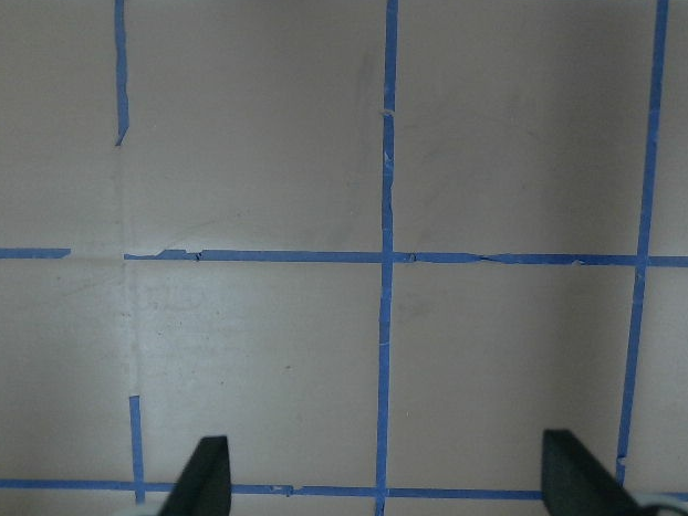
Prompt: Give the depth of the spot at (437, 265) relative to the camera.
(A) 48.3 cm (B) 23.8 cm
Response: A

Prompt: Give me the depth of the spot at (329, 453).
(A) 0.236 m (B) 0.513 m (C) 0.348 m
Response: B

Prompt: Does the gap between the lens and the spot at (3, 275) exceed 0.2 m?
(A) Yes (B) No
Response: A

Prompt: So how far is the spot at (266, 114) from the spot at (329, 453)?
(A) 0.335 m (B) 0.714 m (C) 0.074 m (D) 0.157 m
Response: A

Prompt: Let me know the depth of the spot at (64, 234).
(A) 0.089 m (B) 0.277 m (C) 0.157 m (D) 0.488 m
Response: D

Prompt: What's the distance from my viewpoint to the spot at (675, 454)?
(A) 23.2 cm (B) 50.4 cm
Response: B

